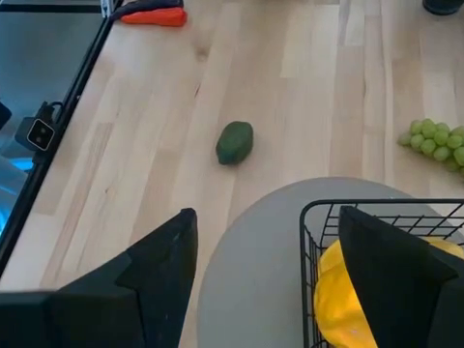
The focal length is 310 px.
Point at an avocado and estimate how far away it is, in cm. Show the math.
Pixel: (235, 143)
Edge pixels: (234, 122), (234, 163)
Size in the image = 163 - 122 = 41 px
Real size ≈ 6.5 cm
Distance = focal length × real size / size in the image = 310 × 6.5 / 41 = 49.1 cm
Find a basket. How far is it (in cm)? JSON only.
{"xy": [451, 227], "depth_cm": 38.9}
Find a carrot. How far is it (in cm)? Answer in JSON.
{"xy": [170, 17], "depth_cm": 62.8}
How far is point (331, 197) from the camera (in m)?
0.450
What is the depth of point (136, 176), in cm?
50.9
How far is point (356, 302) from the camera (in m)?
0.284
